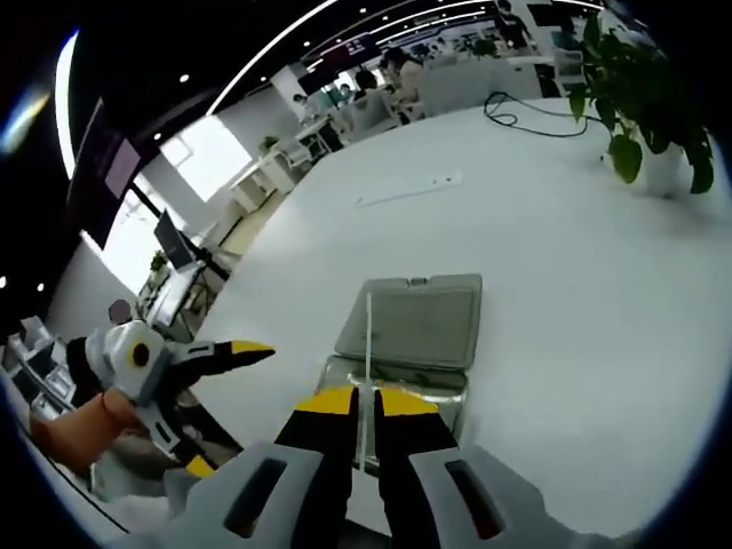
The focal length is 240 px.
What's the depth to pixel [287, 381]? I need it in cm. 34.0
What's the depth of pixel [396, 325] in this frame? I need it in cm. 28.4
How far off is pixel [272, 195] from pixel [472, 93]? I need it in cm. 452.2
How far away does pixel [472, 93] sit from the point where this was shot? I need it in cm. 70.6
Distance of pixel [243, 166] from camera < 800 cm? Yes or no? yes
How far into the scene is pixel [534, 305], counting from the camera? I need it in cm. 22.8
